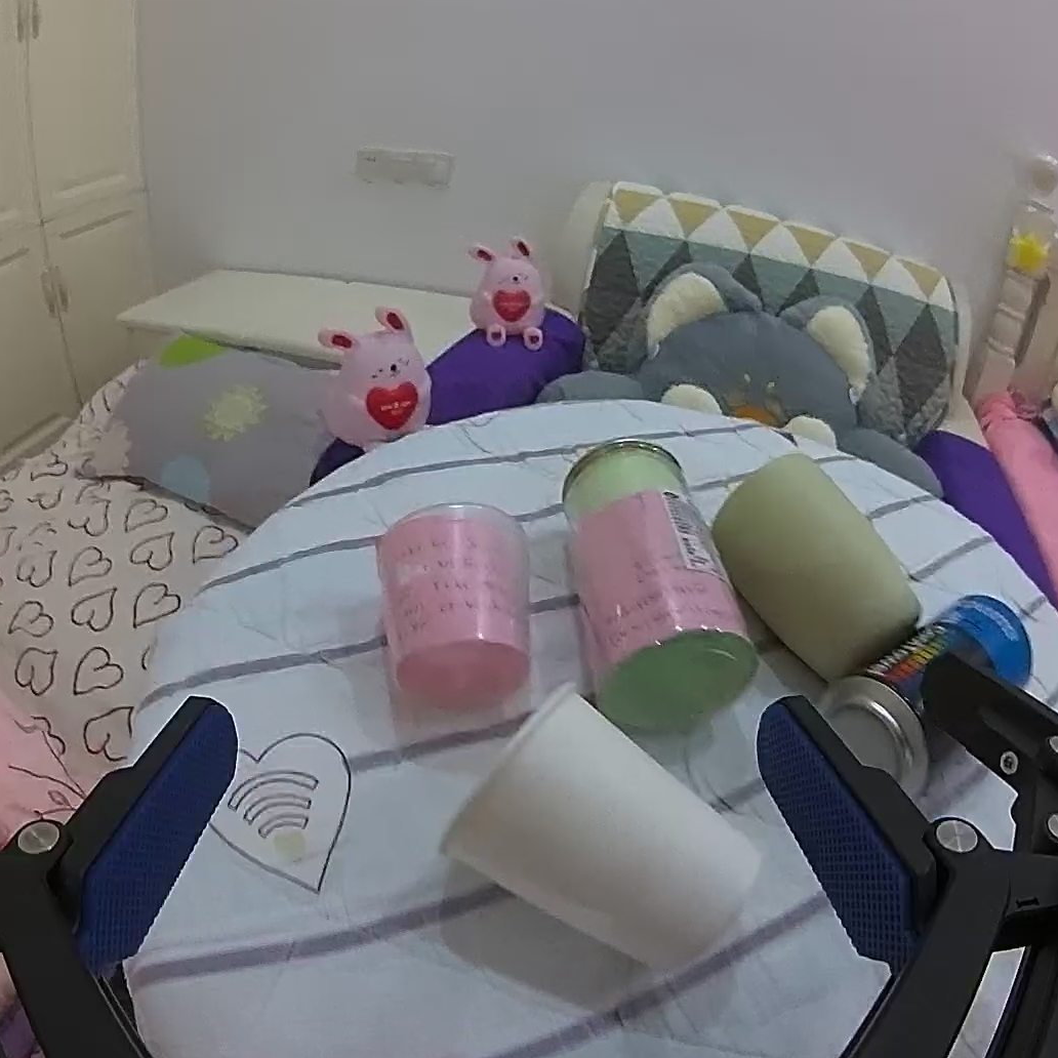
Give me the range from the camera to the pink-and-green tumbler. No need to be exact.
23 cm
teleop here, will the pink cup near (x=452, y=618) fit between the pads at 8 cm open? Reply YES or NO.
YES
Calculate the distance from the pink cup near (x=452, y=618) to the white paper cup near (x=598, y=843). No need to be exact.
10 cm
Not the length, the width: how wide is the pink-and-green tumbler? No need to be exact.
6 cm
So how far away from us is the pink cup near (x=452, y=618) in this picture? No need to be exact.
23 cm
What is the distance between the camera and the pale green cup near (x=816, y=565)? No need to be exact.
26 cm
